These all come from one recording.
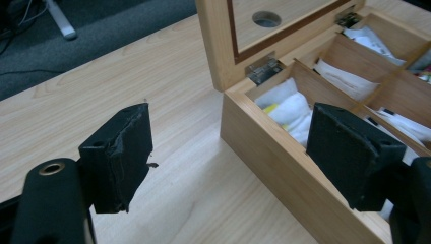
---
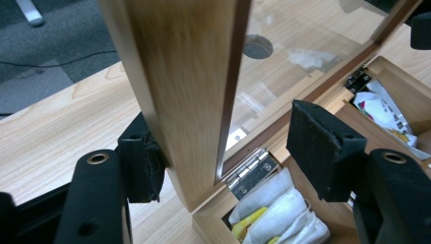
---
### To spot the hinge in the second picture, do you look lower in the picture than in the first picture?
yes

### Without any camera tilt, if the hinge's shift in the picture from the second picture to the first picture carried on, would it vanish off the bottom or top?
top

